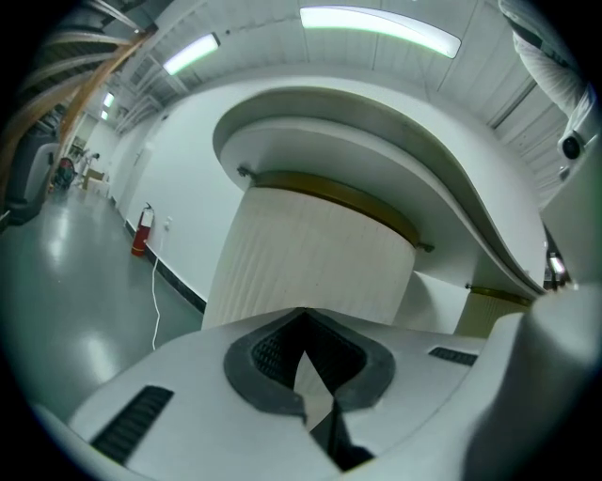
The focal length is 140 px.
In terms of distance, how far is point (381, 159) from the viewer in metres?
0.089

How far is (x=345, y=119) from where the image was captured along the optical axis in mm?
80

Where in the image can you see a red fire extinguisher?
(142, 230)

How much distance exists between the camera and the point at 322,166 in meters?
0.130

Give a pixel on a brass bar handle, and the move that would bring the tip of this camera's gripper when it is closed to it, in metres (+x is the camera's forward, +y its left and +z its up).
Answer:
[339,200], offset (0.030, -0.029, 0.093)

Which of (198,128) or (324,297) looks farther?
(198,128)

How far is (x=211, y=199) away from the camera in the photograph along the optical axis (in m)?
0.812

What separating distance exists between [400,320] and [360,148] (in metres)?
0.804

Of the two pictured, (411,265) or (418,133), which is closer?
(418,133)

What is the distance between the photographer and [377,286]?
13.8cm

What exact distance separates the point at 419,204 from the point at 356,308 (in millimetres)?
121

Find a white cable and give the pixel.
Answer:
[155, 302]

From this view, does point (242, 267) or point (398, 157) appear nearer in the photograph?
point (398, 157)

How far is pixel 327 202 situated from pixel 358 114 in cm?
8.2

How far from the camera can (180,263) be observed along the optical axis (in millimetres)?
799

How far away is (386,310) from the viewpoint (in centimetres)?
14.5

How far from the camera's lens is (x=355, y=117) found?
0.076 meters

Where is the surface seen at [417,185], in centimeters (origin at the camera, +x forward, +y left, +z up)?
(9.3, -9.2, 4.4)

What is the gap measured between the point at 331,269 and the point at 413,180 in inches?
4.11

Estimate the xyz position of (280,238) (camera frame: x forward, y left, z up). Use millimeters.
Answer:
(143, 23, 1)
